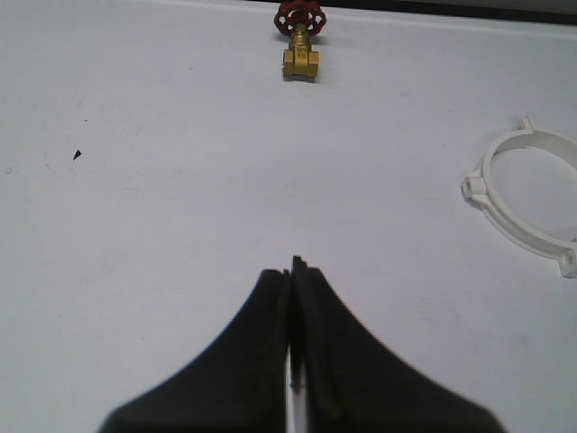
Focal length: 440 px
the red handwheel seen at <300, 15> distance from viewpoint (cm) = 45.1
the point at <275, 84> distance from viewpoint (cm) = 43.9
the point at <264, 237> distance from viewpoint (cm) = 34.5
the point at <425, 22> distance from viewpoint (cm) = 51.3
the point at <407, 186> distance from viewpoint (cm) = 38.5
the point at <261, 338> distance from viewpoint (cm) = 8.5
